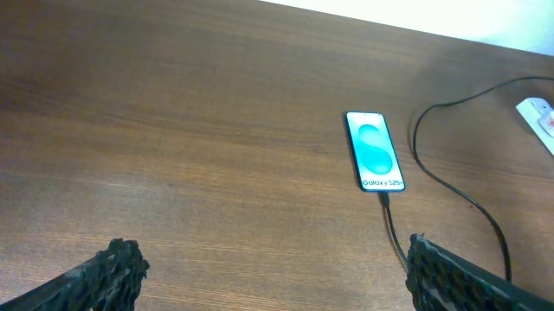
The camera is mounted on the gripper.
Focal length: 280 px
The distance from the fingertips to the phone at pixel 376,161 is 16.2 inches.
